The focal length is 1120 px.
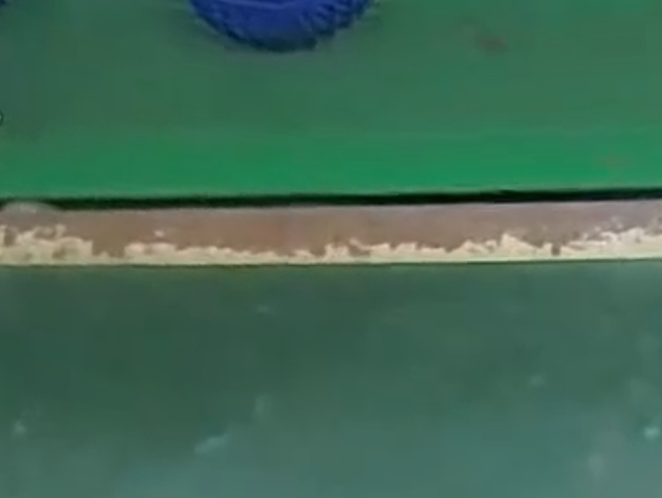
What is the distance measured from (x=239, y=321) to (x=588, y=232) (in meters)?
0.13

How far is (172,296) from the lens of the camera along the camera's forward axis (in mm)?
402

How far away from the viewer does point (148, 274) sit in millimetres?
407

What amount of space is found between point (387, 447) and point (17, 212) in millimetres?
173

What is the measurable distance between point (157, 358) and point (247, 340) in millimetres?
32

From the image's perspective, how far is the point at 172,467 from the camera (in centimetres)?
36.7

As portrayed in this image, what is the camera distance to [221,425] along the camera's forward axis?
375 millimetres

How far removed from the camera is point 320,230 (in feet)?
1.36

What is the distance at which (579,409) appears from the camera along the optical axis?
36.9cm

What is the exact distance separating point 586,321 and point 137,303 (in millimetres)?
158

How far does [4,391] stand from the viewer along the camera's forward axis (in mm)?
389

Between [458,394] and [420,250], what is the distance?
0.194ft

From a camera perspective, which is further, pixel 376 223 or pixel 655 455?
pixel 376 223

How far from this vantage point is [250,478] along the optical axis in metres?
0.36

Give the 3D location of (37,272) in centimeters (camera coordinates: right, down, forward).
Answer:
(-10.8, 0.9, 41.0)

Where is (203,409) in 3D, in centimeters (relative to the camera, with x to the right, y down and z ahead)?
(-4.3, 5.4, 37.9)

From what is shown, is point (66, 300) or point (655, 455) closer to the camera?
point (655, 455)

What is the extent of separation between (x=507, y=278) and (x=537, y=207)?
0.03 meters

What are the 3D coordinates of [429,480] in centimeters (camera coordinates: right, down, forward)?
(3.2, 7.5, 36.0)

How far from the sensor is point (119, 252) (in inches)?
16.34

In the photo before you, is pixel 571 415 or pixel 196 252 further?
pixel 196 252
